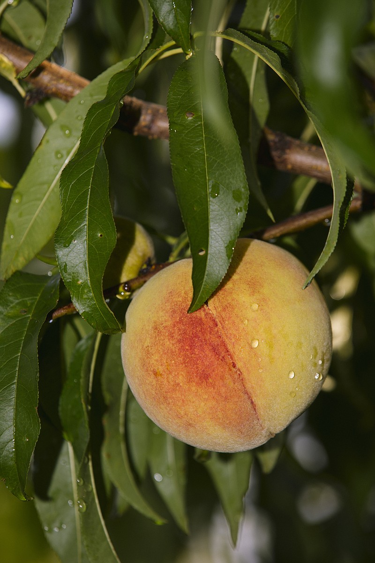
1. In this picture, how far from the camera is the point at (262, 393)?
about 9.9 inches
2. I'm wondering how far the point at (209, 227) is from the green leaf at (90, 211).
about 1.6 inches
3. distance camera the brown branch at (262, 236)
about 11.9 inches
4. Estimate the true distance between the brown branch at (262, 236) and the ripe peach at (229, 350).
about 2.7 inches
